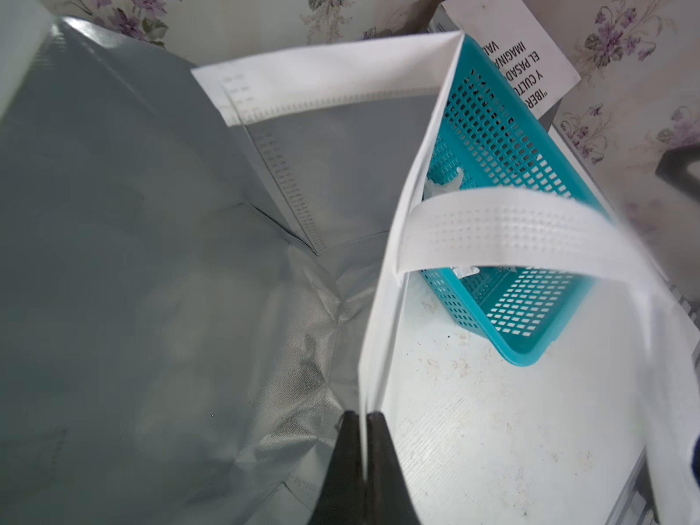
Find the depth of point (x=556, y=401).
424 mm

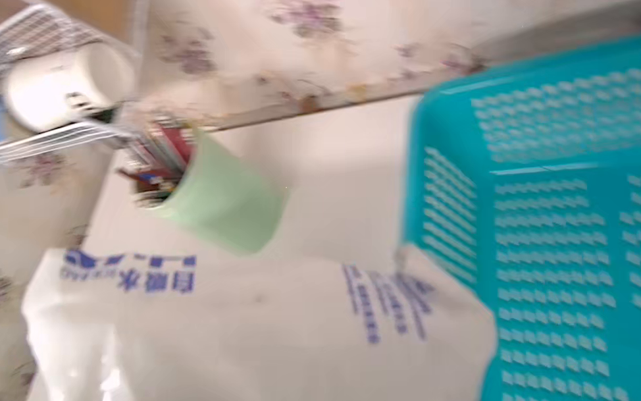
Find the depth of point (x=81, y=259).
68 mm

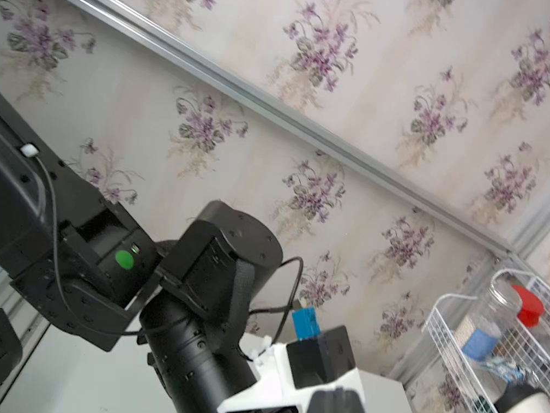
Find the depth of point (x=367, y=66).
573 mm

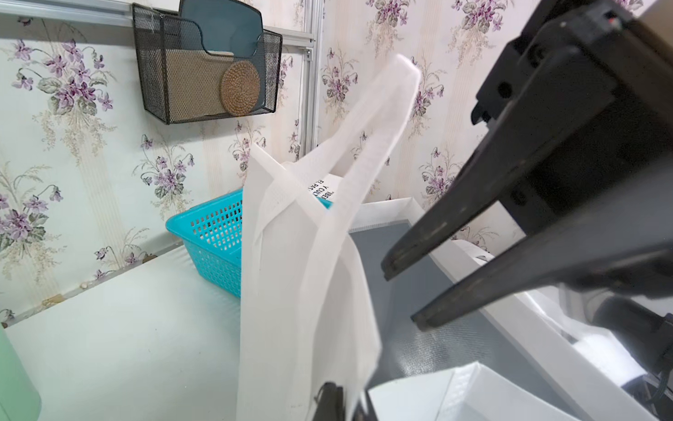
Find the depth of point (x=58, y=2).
407 mm

